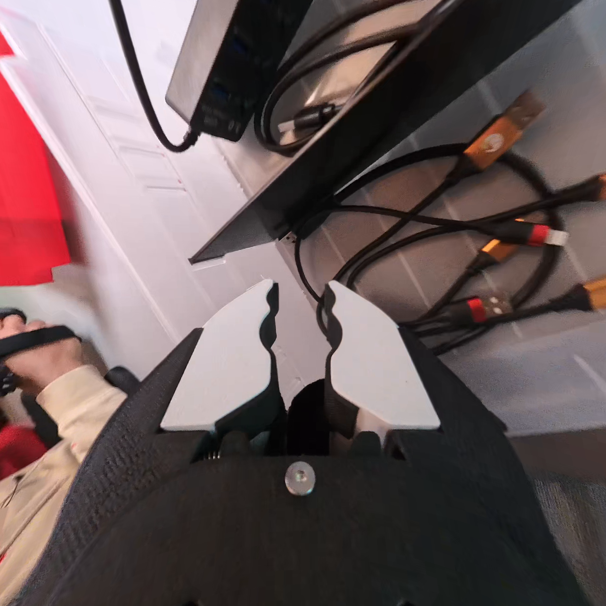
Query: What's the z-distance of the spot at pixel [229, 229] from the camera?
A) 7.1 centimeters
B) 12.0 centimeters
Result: B) 12.0 centimeters
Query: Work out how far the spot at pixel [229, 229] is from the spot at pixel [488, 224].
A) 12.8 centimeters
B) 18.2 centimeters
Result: A) 12.8 centimeters
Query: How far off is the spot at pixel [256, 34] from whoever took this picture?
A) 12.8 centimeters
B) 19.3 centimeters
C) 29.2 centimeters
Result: A) 12.8 centimeters
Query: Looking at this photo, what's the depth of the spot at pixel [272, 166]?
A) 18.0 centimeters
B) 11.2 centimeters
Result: A) 18.0 centimeters
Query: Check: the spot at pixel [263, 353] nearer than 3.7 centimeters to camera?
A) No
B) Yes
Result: A) No
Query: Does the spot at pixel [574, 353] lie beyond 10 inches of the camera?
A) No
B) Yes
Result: A) No
